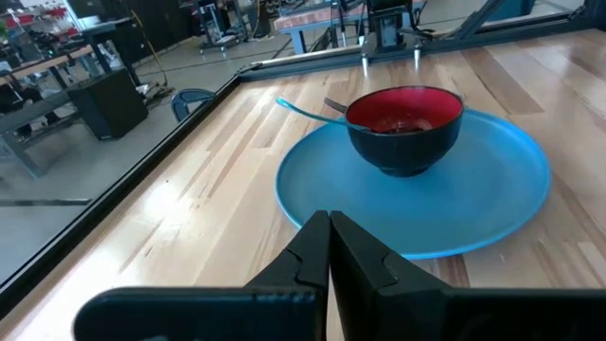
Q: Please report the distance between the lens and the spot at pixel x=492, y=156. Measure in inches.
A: around 11.9 inches
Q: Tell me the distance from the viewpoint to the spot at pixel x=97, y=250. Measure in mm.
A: around 327 millimeters
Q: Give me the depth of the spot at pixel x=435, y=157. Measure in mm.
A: around 273 millimeters
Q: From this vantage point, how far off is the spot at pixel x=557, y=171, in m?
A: around 0.277 meters
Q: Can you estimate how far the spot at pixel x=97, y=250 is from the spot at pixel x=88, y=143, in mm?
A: around 3105 millimeters
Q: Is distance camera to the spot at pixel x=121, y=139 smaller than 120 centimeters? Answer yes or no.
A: no
